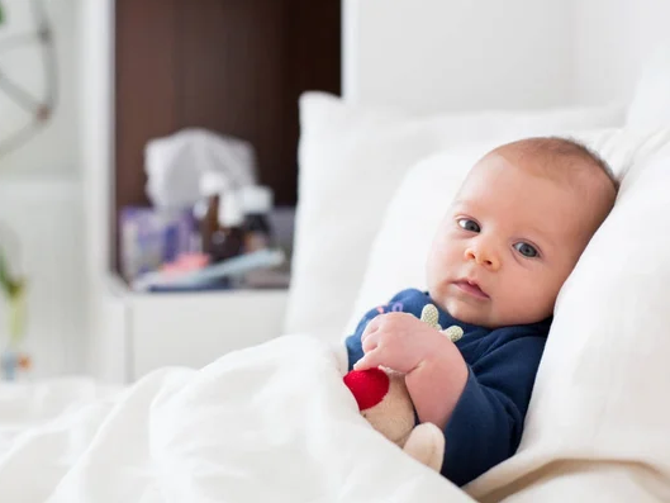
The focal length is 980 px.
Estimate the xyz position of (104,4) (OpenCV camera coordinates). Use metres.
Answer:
(-0.58, -0.62, 2.47)

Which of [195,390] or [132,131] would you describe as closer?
[195,390]

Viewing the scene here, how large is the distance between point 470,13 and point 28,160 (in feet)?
5.10

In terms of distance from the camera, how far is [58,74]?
292cm

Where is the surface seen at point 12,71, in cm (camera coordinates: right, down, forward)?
(-95, -53, 289)

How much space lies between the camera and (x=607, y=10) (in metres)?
1.80

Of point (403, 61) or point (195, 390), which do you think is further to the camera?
point (403, 61)

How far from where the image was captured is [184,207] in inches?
98.7

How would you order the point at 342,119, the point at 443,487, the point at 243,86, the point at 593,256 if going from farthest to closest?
1. the point at 243,86
2. the point at 342,119
3. the point at 593,256
4. the point at 443,487

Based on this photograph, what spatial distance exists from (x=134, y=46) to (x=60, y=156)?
1.80 feet

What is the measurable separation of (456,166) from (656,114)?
0.25 meters

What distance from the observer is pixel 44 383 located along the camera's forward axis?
1317 millimetres

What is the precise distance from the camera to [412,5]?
1.92 metres

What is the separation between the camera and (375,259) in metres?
1.31

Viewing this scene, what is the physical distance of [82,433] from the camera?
3.03 feet

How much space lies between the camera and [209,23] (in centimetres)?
269

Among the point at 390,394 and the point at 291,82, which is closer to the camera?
the point at 390,394

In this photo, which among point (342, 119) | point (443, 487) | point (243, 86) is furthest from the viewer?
point (243, 86)

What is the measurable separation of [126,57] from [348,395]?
6.47 ft

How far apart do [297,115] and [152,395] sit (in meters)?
1.95

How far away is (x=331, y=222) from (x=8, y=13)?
1727mm

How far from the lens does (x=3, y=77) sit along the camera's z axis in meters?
2.89

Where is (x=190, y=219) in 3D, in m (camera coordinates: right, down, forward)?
(-0.36, -0.08, 2.42)
